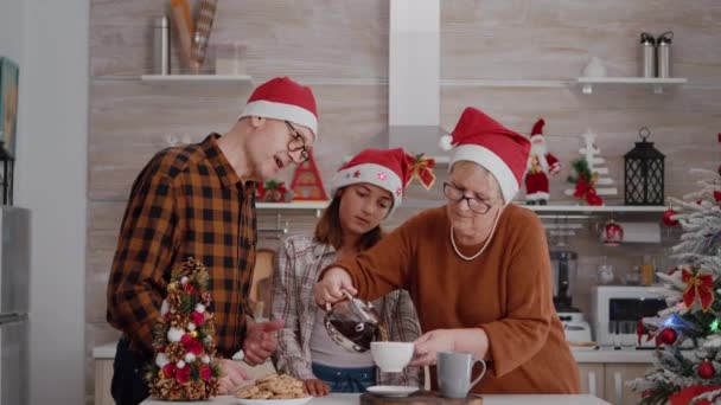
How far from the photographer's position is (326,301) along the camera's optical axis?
2.28 m

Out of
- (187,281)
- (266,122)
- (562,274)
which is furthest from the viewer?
(562,274)

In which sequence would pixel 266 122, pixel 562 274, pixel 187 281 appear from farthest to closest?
pixel 562 274, pixel 266 122, pixel 187 281

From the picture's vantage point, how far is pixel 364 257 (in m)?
2.43

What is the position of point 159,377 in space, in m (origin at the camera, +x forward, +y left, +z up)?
(2.07, 0.40, -0.35)

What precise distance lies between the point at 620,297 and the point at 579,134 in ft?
2.61

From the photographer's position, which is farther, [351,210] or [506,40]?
[506,40]

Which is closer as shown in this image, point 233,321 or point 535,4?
point 233,321

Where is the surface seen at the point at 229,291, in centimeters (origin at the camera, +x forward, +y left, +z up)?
(236, 30, -20)

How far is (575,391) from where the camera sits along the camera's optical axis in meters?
2.41

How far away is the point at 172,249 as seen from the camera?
2293 millimetres

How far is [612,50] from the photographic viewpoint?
15.8 feet

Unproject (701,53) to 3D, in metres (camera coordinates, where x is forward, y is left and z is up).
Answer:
(4.80, -1.57, 0.68)

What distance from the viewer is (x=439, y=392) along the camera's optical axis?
2.05 metres

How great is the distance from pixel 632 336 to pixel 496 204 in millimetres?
2358

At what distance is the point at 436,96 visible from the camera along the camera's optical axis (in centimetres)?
468

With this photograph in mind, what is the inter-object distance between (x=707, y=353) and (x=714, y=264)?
0.29 meters

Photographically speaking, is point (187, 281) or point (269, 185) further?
point (269, 185)

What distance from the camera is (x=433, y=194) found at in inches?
189

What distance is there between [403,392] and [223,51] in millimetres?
2940

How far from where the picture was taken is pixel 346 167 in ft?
10.2

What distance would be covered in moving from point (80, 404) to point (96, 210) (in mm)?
895

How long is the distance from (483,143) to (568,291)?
8.14ft
